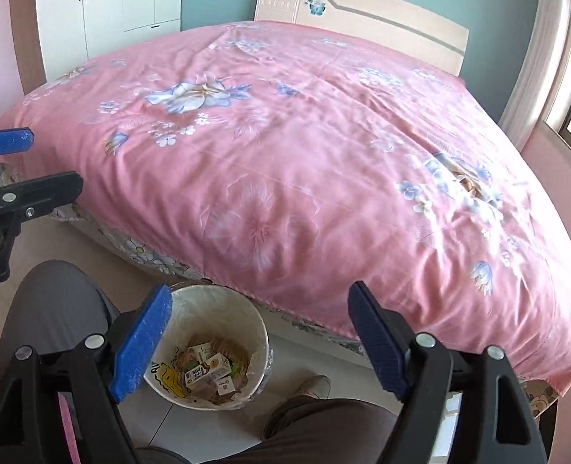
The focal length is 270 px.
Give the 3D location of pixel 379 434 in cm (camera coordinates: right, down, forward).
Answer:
(11.5, 23.4, 23.5)

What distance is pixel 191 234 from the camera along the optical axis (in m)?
0.368

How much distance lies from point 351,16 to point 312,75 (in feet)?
5.196

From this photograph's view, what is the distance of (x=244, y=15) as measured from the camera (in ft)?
6.313

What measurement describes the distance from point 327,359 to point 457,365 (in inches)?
29.94

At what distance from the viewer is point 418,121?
0.642 m

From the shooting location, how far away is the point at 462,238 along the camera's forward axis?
14.36 inches

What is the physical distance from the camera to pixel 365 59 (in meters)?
1.185

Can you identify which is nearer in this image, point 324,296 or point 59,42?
point 324,296

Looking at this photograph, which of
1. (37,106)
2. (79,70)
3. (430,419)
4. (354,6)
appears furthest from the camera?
(354,6)

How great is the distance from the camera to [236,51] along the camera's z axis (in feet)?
2.813

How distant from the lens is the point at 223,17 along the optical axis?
1.977 meters

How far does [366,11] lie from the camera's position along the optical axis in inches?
61.58

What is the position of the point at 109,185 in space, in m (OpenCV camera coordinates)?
(-0.282, -0.072, 0.366)

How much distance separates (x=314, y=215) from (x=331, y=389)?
0.598 meters

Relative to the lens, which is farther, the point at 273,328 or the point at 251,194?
the point at 273,328

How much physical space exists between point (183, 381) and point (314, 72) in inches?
39.24
